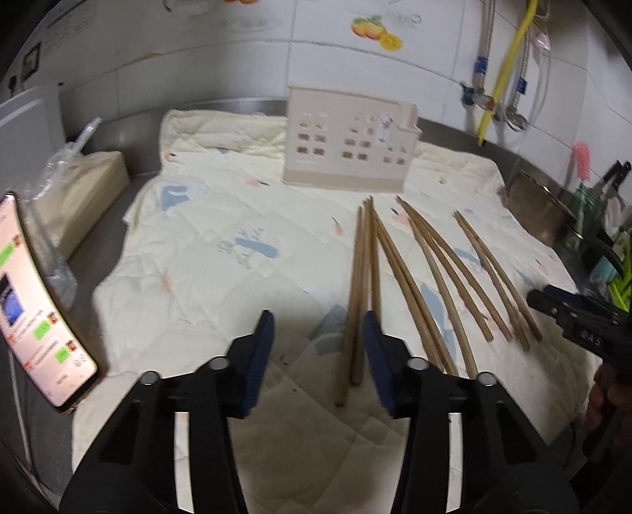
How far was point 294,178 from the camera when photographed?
1.091 feet

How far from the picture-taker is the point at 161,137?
12.17 inches

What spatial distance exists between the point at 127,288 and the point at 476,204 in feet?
1.783

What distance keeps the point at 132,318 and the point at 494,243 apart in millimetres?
449

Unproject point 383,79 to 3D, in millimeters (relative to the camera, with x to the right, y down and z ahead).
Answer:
(120, -324, 351)

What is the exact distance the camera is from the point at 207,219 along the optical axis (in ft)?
0.836

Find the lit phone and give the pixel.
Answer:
[36, 308]

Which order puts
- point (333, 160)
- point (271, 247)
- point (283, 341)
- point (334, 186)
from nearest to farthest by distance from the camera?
point (283, 341) → point (271, 247) → point (333, 160) → point (334, 186)

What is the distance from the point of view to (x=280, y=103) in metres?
0.338

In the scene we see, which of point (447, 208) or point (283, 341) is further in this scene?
point (447, 208)

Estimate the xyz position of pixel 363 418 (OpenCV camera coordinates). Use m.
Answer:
(0.029, 0.104, 0.129)

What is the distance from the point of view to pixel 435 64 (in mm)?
327

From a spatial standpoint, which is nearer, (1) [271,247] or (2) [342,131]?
(1) [271,247]

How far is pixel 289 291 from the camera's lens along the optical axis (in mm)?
200

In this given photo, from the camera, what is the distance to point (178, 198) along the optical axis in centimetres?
27.0

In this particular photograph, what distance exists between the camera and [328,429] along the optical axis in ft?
0.398

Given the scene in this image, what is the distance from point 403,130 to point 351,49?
19.5cm

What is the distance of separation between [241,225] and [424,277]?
200 mm
